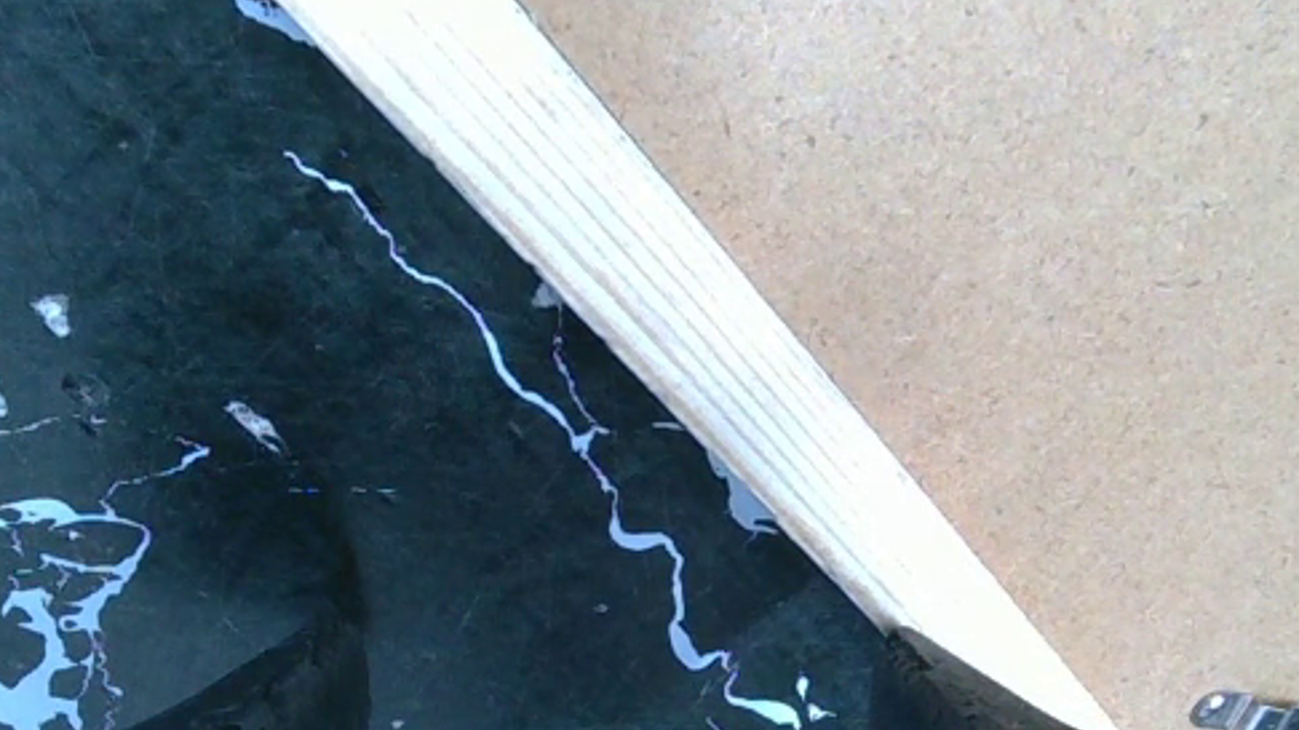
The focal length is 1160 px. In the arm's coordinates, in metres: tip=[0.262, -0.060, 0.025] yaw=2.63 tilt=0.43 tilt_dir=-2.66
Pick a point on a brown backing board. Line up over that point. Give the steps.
Brown backing board: pixel (1233, 177)
Going straight down, the gripper lands at: (596, 601)
Error right in the image ≈ 0.077 m
Error up in the image ≈ 0.056 m
Image right, in the arm's axes = (cos(yaw), sin(yaw)) = (cos(2.63), sin(2.63)) = (-0.872, 0.490)
Image up, in the arm's axes = (-sin(yaw), cos(yaw)) = (-0.490, -0.872)
Move = error right × image right + error up × image up = 0.077 × (-0.872, 0.490) + 0.056 × (-0.490, -0.872) = (-0.095, -0.011) m
Goal = tip + move = (0.262, -0.060) + (-0.095, -0.011) = (0.167, -0.071) m
Distance to move = √((-0.095)² + (-0.011)²) = 0.096 m
Lined up already (within 0.02 m)? 0.096 ≥ 0.02, so no
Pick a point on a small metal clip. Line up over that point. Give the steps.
Small metal clip: pixel (1257, 720)
Going straight down, the gripper lands at: (596, 601)
Error right in the image ≈ 0.109 m
Error up in the image ≈ -0.035 m
Image right, in the arm's axes = (cos(yaw), sin(yaw)) = (cos(2.63), sin(2.63)) = (-0.872, 0.490)
Image up, in the arm's axes = (-sin(yaw), cos(yaw)) = (-0.490, -0.872)
Move = error right × image right + error up × image up = 0.109 × (-0.872, 0.490) + (-0.035) × (-0.490, -0.872) = (-0.078, 0.084) m
Goal = tip + move = (0.262, -0.060) + (-0.078, 0.084) = (0.184, 0.024) m
Distance to move = √((-0.078)² + 0.084²) = 0.115 m
Lined up already (within 0.02 m)? 0.115 ≥ 0.02, so no
